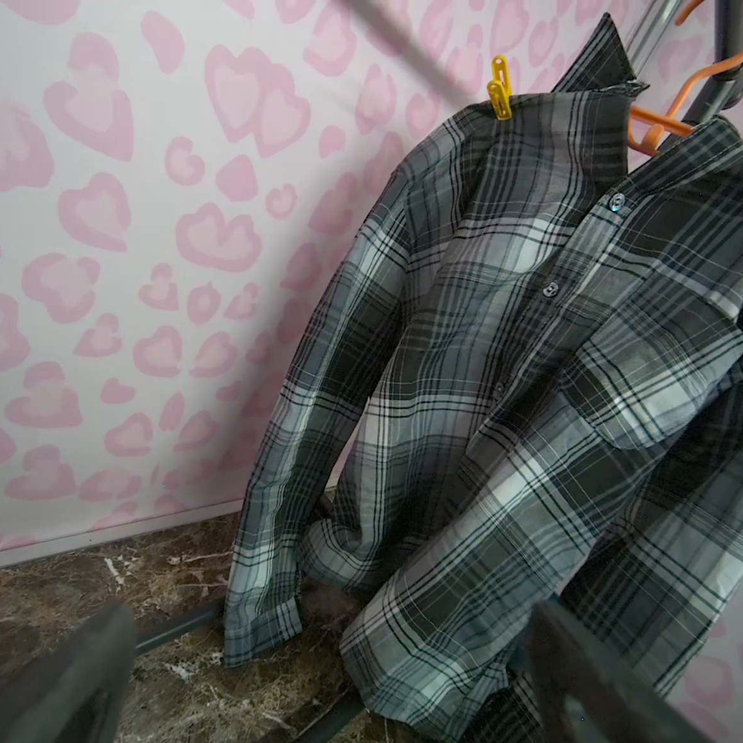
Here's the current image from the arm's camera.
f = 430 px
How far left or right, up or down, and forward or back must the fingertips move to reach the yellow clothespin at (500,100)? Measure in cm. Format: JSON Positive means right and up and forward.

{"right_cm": 14.2, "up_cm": 12.2, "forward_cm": 34.8}

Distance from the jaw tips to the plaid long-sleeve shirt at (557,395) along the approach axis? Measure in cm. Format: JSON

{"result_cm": 22.0}

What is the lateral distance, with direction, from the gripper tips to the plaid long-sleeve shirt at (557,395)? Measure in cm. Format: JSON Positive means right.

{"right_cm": 17.3}

